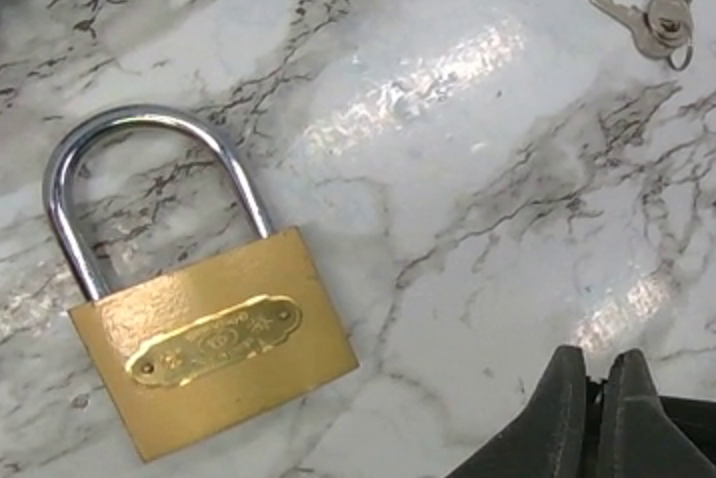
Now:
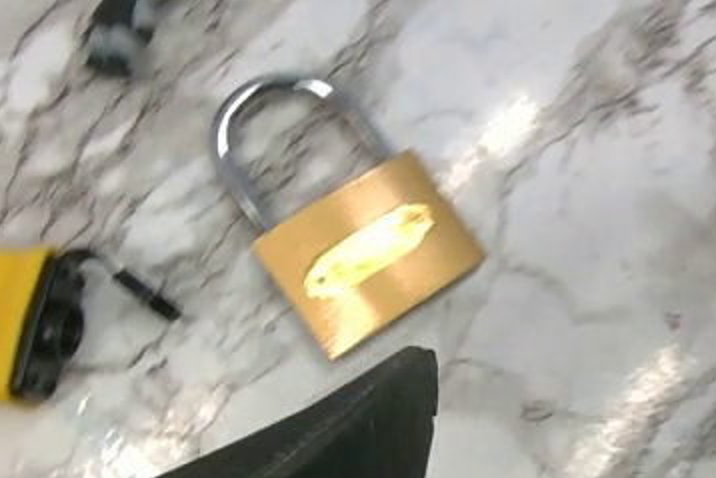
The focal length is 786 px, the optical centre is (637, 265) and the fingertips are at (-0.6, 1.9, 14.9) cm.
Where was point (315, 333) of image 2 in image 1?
[128, 426]
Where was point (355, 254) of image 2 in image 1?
[197, 345]
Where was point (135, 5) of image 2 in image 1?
out of view
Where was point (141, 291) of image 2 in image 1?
out of view
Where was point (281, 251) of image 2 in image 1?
[104, 327]
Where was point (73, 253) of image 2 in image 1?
out of view
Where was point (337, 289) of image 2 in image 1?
[165, 381]
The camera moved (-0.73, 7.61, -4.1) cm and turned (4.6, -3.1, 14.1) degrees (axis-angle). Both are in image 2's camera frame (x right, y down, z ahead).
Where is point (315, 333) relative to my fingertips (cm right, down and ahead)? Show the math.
Match in image 1: (128, 426)
Lens distortion: small
Without the rotation = (128, 426) rotated by (-4.6, 3.1, -14.1) degrees = (235, 601)
Shift in y = 601 - 333 = 268 px
Pixels from centre = 601 - 265 = 336 px
Depth = (focal length · move down - pixels from centre · move ahead) / shift = (786 · 7.61 - 336 · (-4.1)) / 268 = (5981.46 - (-1377.6)) / 268 = 7359.06 / 268 = 27.5 cm
Right of the camera = (x - centre x) · depth / focal length = (315 - 637) · 27.5 / 786 = -11.3 cm
Down from the camera = (y - centre y) · depth / focal length = (333 - 265) · 27.5 / 786 = 2.4 cm
From the fingertips = (right, down, depth) - fingertips = (-11.3, 2.4, 27.5) - (-0.6, 1.9, 14.9) = (-10.7, 0.5, 12.6) cm
Between the fingers? no
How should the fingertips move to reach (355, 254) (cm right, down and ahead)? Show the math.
Match in image 1: (197, 345)
Lens distortion: small
Without the rotation = (197, 345) rotated by (-4.6, 3.1, -14.1) degrees = (284, 505)
Shift in y = 505 - 254 = 251 px
Pixels from centre = 505 - 265 = 240 px
Depth = (focal length · move down - pixels from centre · move ahead) / shift = (786 · 7.61 - 240 · (-4.1)) / 251 = (5981.46 - (-984)) / 251 = 6965.46 / 251 = 27.8 cm
Right of the camera = (x - centre x) · depth / focal length = (355 - 637) · 27.8 / 786 = -10.0 cm
Down from the camera = (y - centre y) · depth / focal length = (254 - 265) · 27.8 / 786 = -0.4 cm
From the fingertips = (right, down, depth) - fingertips = (-10.0, -0.4, 27.8) - (-0.6, 1.9, 14.9) = (-9.4, -2.3, 12.9) cm
Between the fingers? no
